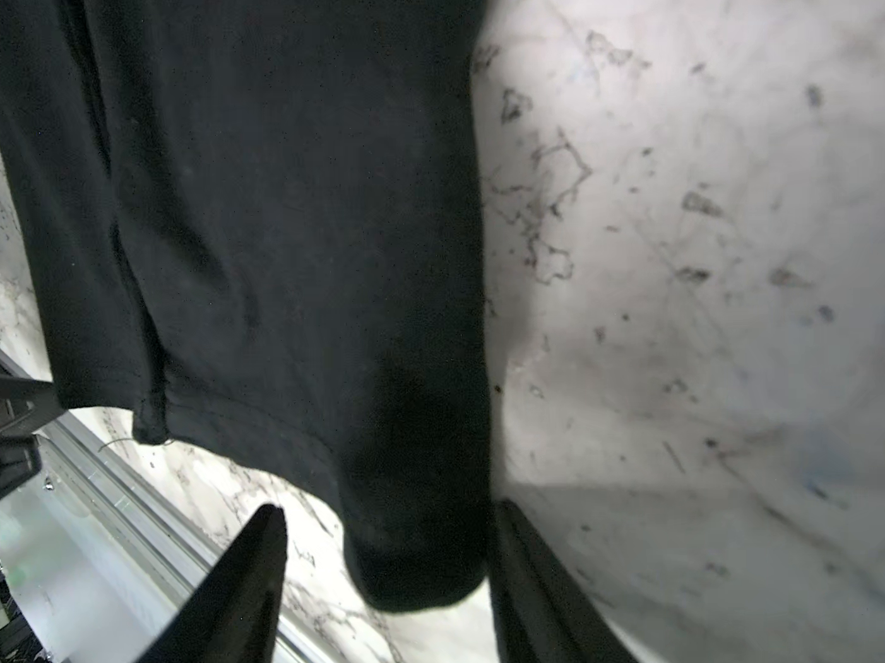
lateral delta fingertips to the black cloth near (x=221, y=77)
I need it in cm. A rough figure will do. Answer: left 4
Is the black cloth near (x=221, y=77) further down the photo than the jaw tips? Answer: no
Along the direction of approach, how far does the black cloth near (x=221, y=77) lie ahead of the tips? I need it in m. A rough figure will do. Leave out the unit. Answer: 0.04
